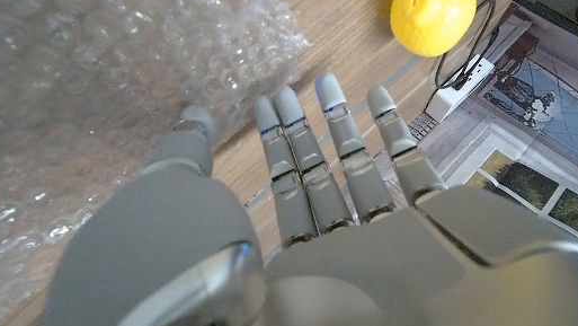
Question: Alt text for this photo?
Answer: A grey robotic hand reaches over a wooden surface with bubble wrap and a lemon-like yellow object nearby.

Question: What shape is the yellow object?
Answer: It is rounded, with a small bump on its surface.

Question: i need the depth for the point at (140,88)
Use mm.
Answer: 123 mm.

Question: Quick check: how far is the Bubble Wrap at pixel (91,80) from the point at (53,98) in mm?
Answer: 14 mm.

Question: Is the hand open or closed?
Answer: The hand is open, with its fingers extended.

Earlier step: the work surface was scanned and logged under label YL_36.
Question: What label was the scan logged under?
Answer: YL_36

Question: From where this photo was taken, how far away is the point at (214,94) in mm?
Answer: 153 mm.

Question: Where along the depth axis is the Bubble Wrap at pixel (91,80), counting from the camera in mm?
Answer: 110 mm.

